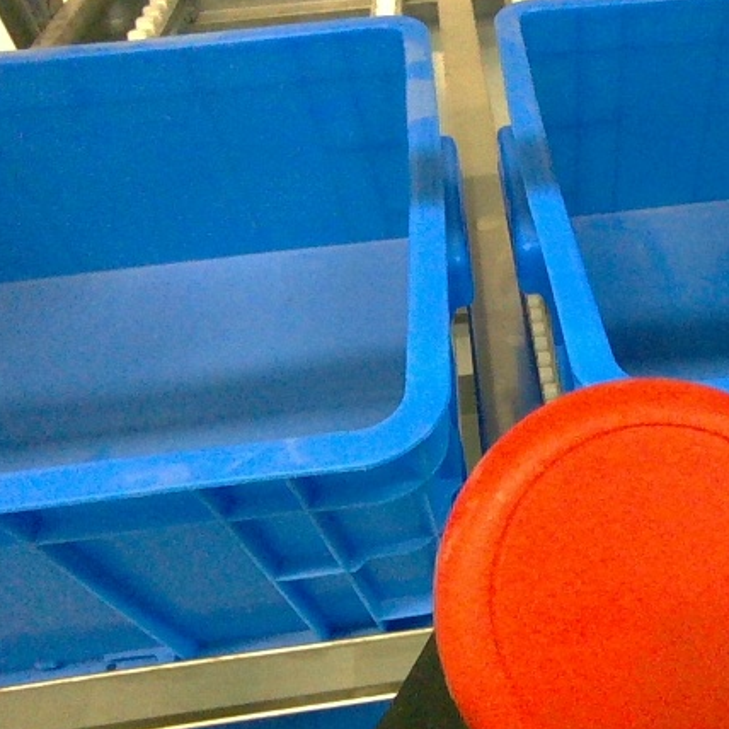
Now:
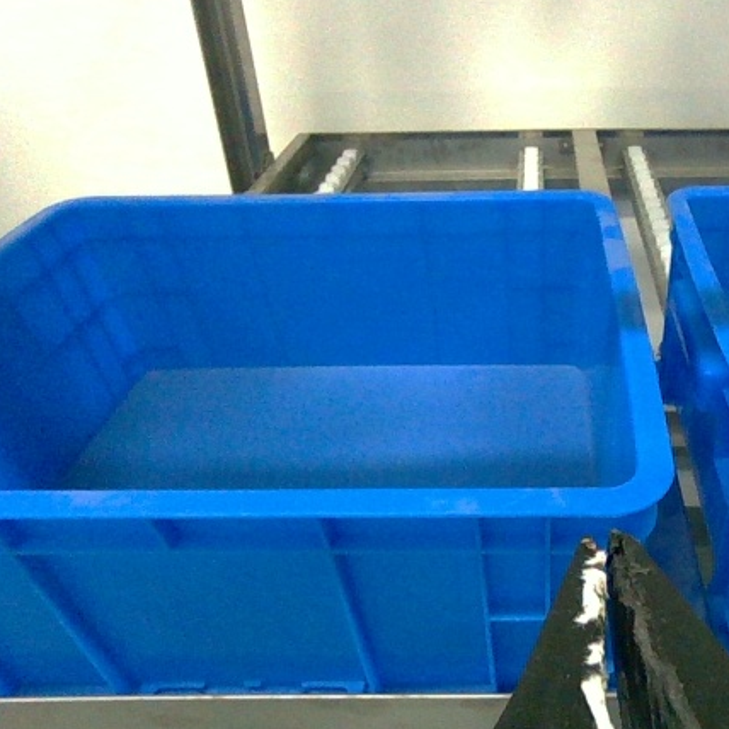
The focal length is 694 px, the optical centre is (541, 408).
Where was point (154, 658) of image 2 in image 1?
out of view
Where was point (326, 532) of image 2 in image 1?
[13, 525]
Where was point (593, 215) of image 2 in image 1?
[402, 48]
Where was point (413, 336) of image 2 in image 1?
[226, 221]
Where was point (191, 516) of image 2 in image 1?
out of view
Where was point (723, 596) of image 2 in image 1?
hidden
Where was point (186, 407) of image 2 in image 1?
out of view
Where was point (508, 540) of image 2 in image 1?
[254, 503]
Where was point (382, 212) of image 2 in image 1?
[136, 66]
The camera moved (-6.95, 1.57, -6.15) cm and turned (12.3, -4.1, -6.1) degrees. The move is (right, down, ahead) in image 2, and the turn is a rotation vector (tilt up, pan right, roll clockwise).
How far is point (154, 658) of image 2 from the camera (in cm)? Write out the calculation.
Match in image 1: out of view, so can't triangulate
Estimated depth ≈ 34.5 cm
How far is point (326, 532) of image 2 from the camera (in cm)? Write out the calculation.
Match in image 1: (13, 525)
Lens distortion: small
Without the rotation = (13, 525) rotated by (-12.3, 4.1, 6.1) degrees = (46, 620)
Parallax in x = 46 - 326 = -280 px
Pixels from centre = 46 - 541 = -495 px
Depth = (focal length * move right - pixels from centre * move ahead) / parallax = (694 * (-6.95) - (-495) * (-6.15)) / (-280) = (-4823.3 - 3044.25) / (-280) = -7867.55 / (-280) = 28.1 cm
